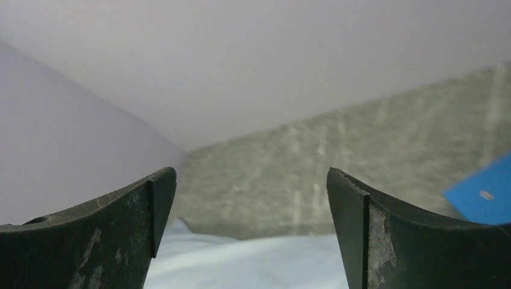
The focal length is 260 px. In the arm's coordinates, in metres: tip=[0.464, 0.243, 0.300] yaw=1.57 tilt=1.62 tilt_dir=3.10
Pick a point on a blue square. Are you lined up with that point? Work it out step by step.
Blue square: pixel (482, 189)
Where the gripper would land, going straight down: (408, 288)
Error right in the image ≈ 0.117 m
Error up in the image ≈ 0.075 m
Image right, in the arm's axes = (cos(yaw), sin(yaw)) = (cos(1.57), sin(1.57)) = (0.001, 1.000)
Image up, in the arm's axes = (-sin(yaw), cos(yaw)) = (-1.000, 0.001)
Move = error right * image right + error up * image up = 0.117 * (0.001, 1.000) + 0.075 * (-1.000, 0.001) = (-0.075, 0.117) m
New position = tip + move = (0.464, 0.243) + (-0.075, 0.117) = (0.389, 0.360) m
Length of the move = sqrt((-0.075)^2 + 0.117^2) = 0.139 m
Lined up (within 0.02 m)? 0.139 >= 0.02, so no
